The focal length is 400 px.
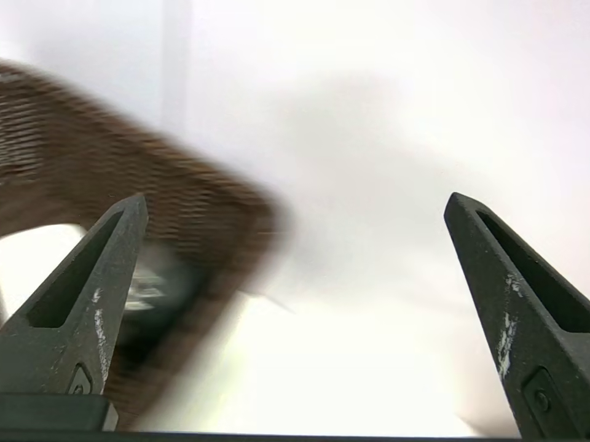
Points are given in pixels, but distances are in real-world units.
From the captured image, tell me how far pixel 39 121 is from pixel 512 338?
38.0 centimetres

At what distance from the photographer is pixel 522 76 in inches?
7.20

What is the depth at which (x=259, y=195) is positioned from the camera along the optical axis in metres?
0.285

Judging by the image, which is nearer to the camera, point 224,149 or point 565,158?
point 565,158

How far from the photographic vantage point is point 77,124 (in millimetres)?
316

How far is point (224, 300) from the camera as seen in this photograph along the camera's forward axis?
0.238 meters

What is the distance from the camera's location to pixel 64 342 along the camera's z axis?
70 millimetres

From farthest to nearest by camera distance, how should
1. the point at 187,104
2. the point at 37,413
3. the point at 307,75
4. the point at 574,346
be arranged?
the point at 187,104 → the point at 307,75 → the point at 574,346 → the point at 37,413

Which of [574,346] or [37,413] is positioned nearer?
[37,413]

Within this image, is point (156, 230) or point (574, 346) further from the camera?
point (156, 230)

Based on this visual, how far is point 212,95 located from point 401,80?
12.1 centimetres

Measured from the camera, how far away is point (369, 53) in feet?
0.675

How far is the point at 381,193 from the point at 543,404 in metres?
0.170

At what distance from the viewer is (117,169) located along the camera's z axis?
321mm

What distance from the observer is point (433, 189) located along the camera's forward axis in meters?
0.230

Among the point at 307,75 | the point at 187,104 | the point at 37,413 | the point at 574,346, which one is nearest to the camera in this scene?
the point at 37,413

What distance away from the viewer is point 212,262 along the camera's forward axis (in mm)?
327

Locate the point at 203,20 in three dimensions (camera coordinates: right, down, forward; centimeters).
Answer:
(-5.5, -12.0, 23.5)

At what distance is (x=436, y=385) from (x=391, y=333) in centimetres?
5.7

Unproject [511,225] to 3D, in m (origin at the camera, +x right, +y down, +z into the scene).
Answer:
(0.114, 0.003, 0.222)

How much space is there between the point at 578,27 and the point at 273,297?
0.871ft

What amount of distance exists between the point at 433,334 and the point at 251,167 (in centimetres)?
17.3

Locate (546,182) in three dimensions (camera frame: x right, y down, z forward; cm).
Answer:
(12.0, -1.8, 20.2)
